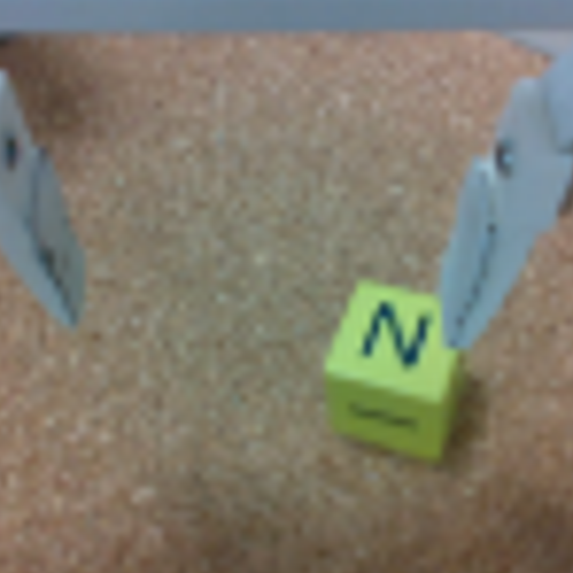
which is deeper the spot at pixel (305, 429) or the spot at pixel (181, 290) Answer: the spot at pixel (181, 290)
Please estimate how far the spot at pixel (181, 290) lies from the spot at pixel (274, 313). Answer: about 36 millimetres
The spot at pixel (274, 313): more than 100 millimetres from the lens or not? Answer: yep
Depth estimate for the spot at pixel (445, 89), please. Answer: about 350 millimetres
What's the depth to the spot at pixel (483, 483)? Answer: about 235 millimetres
